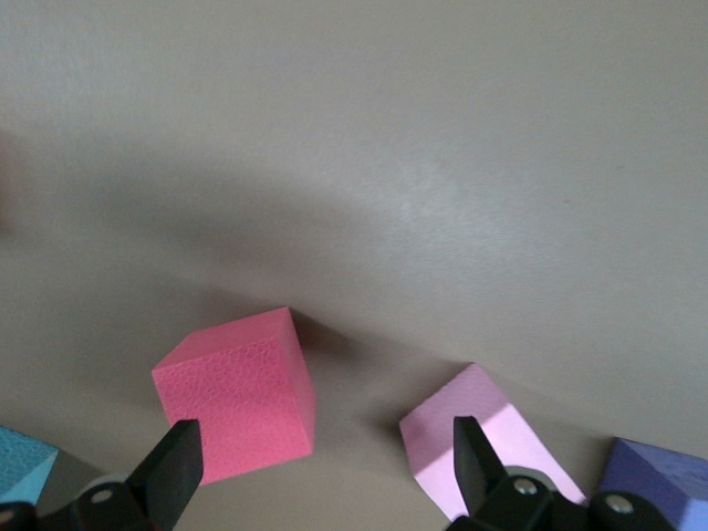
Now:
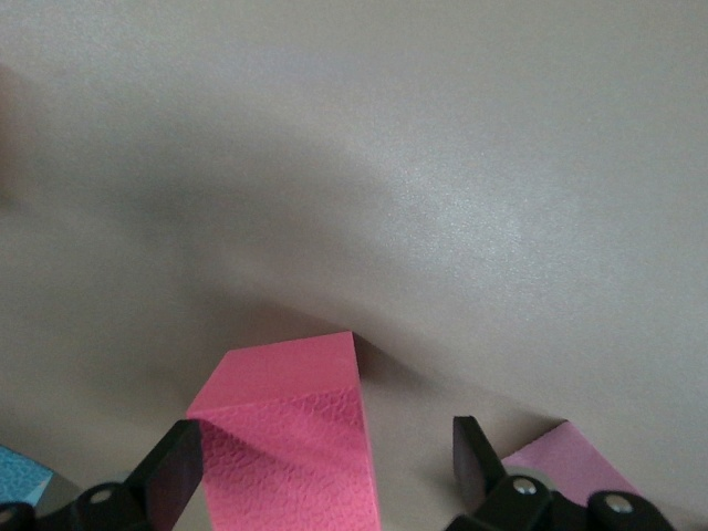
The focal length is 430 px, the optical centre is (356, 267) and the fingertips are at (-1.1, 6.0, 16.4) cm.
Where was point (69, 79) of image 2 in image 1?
[45, 130]
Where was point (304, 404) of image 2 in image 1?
[239, 354]
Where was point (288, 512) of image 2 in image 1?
[236, 440]
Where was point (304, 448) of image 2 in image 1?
[243, 389]
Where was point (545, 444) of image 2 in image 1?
[456, 382]
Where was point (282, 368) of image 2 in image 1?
[228, 336]
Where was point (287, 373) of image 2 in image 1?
[231, 338]
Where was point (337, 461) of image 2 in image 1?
[269, 396]
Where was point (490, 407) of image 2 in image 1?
[409, 358]
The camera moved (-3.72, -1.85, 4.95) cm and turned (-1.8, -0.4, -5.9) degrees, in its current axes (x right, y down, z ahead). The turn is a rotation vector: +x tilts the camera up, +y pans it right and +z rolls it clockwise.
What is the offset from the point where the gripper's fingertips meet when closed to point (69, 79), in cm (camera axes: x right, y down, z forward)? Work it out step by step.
In image 1: (45, 130)
Lens distortion: small
Without the rotation = (45, 130) rotated by (1.8, 0.4, 5.9) degrees = (62, 84)
Parallax in x = 62 - 69 = -7 px, too small to triangulate
Depth by eye ≈ 18.0 cm
Right of the camera ≈ -12.2 cm
Down from the camera ≈ -8.0 cm
Offset = (right, down, depth) - fingertips = (-12.2, -8.0, 18.0) - (-1.1, 6.0, 16.4) = (-11.1, -14.0, 1.6) cm
Is that point where the fingertips would close? no
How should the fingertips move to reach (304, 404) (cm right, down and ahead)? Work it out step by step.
In image 1: (239, 354)
Lens distortion: small
Without the rotation = (239, 354) rotated by (1.8, 0.4, 5.9) degrees = (235, 328)
Parallax in y = 328 - 404 = -76 px
Pixels from centre = 328 - 267 = 61 px
Depth = (focal length * move down - pixels from centre * move ahead) / parallax = (430 * (-1.85) - 61 * 4.95) / (-76) = (-795.5 - 301.95) / (-76) = -1097.45 / (-76) = 14.4 cm
Right of the camera = (x - centre x) * depth / focal length = (304 - 356) * 14.4 / 430 = -1.7 cm
Down from the camera = (y - centre y) * depth / focal length = (404 - 267) * 14.4 / 430 = 4.6 cm
Offset = (right, down, depth) - fingertips = (-1.7, 4.6, 14.4) - (-1.1, 6.0, 16.4) = (-0.6, -1.4, -2.0) cm
Is that point where the fingertips would close? maybe
